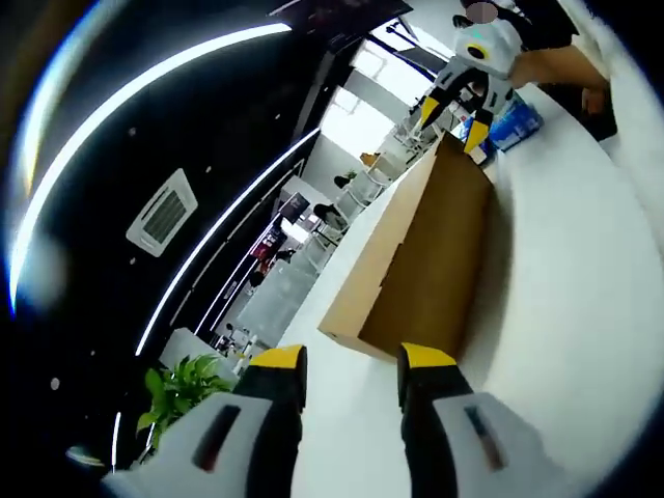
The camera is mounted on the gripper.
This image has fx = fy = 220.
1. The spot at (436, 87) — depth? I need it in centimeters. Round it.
22 cm
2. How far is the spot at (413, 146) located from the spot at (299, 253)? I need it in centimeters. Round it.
331 cm
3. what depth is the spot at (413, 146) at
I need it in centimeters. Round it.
412 cm
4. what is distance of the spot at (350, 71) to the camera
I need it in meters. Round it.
3.66 m
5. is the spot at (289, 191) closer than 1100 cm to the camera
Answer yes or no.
yes
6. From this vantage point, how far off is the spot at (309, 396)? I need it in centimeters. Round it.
36 cm
